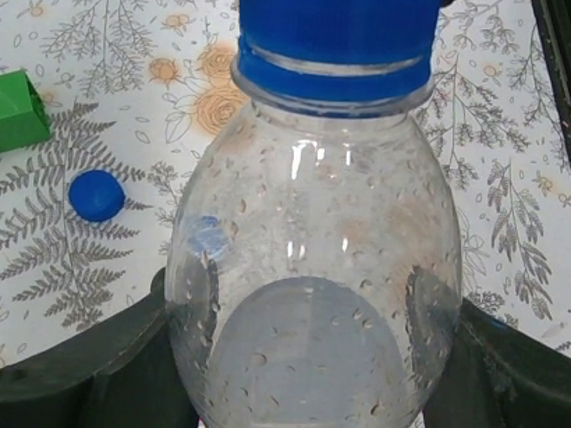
> Which way should the blue bottle cap at (95, 193) slide to reach the farther side edge of the photo, left or right?
right
> If a divider is placed between the blue bottle cap at (95, 193) and the green block at (2, 106), on which side of it in the image does the green block at (2, 106) end up, right or left?
left
> If the photo is revealed on screen with an upward wipe, which of the blue bottle cap at (95, 193) or the green block at (2, 106) shows up first?
the blue bottle cap
